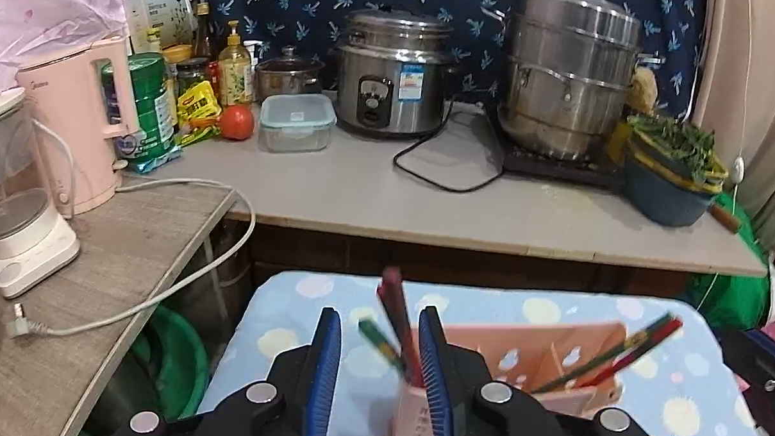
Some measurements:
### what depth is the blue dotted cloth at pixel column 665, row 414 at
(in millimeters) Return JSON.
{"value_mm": 326}

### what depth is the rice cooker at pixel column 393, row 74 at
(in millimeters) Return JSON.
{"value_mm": 733}

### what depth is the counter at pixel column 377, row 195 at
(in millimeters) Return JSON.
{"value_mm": 638}

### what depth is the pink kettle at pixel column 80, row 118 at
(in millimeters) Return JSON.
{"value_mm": 436}

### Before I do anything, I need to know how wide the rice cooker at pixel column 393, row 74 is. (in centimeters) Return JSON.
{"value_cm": 22.7}

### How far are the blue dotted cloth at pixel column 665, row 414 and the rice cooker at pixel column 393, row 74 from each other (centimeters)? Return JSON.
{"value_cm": 71.8}

